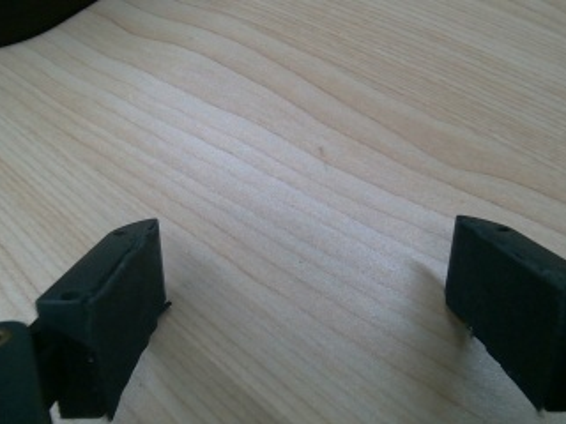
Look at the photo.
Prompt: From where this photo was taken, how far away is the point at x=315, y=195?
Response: 120 millimeters.

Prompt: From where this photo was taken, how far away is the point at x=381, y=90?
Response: 142 millimeters.

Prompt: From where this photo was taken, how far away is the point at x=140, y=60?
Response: 147 millimeters.

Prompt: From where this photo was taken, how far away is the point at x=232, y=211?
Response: 116 millimeters.

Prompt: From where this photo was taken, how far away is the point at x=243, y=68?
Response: 146 millimeters.

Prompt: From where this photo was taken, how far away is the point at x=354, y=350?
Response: 98 millimeters.

